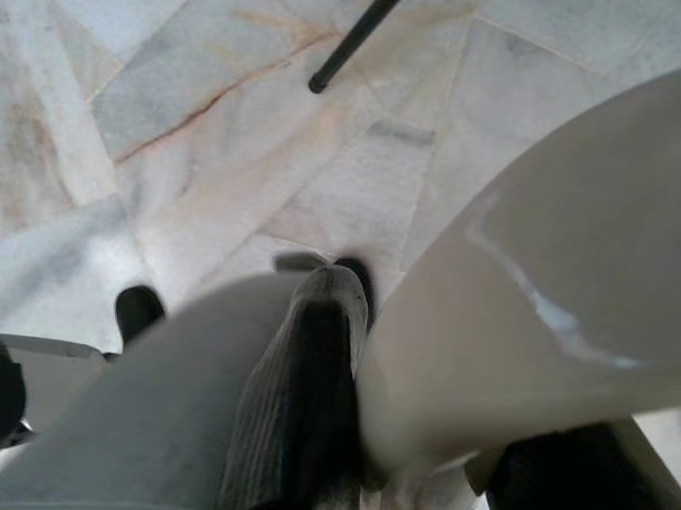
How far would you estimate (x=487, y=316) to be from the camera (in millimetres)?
69

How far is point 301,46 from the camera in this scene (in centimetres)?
61.0

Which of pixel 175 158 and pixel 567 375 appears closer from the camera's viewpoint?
pixel 567 375

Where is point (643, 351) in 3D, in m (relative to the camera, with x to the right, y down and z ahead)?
(0.042, 0.014, 0.058)

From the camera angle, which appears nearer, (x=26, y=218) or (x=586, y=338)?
(x=586, y=338)

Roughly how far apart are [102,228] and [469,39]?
0.604m

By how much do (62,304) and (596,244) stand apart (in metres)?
0.742

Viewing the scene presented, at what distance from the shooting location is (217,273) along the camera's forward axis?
2.049 ft

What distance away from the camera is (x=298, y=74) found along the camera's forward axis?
61.1cm

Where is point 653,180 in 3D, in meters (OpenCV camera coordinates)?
(0.045, -0.010, 0.060)

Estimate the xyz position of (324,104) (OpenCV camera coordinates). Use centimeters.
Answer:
(-2.2, -20.6, 61.0)

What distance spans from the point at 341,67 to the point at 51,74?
44.1 centimetres

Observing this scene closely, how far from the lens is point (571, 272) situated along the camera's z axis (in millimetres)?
63

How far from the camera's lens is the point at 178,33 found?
62.3 cm

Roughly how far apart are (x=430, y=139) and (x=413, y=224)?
0.404ft

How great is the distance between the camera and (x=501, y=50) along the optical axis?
23.66 inches

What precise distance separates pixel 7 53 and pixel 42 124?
11.8cm

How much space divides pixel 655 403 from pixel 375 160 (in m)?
0.564

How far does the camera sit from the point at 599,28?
0.599 metres

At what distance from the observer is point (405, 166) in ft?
1.985

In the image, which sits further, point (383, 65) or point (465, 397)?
point (383, 65)
